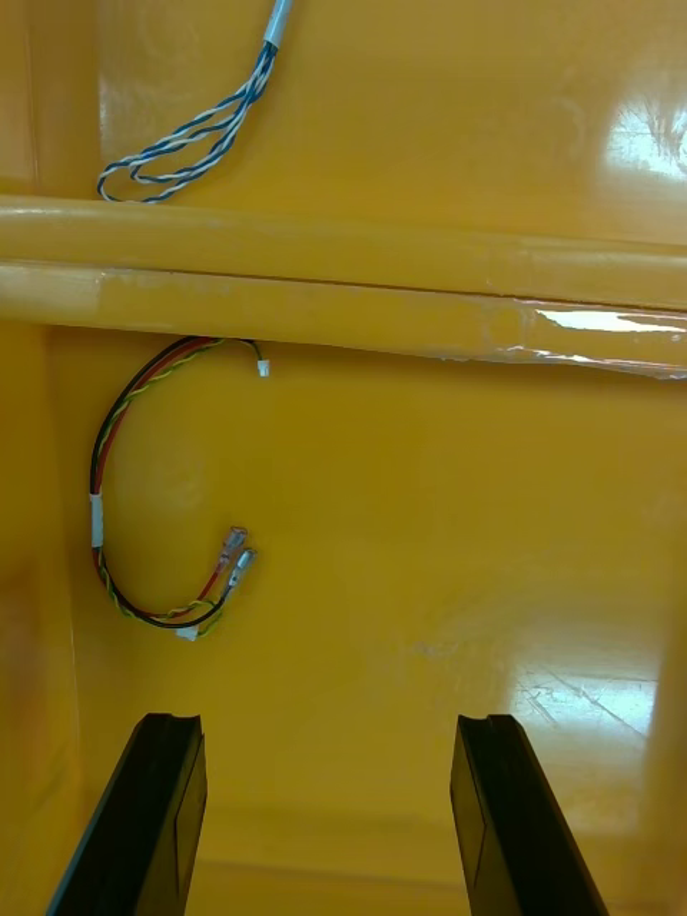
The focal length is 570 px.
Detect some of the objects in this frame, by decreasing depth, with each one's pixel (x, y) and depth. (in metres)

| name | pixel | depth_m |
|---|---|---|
| red black wire harness | [196, 619] | 0.244 |
| blue white twisted cable | [228, 116] | 0.184 |
| yellow plastic bin | [452, 238] | 0.136 |

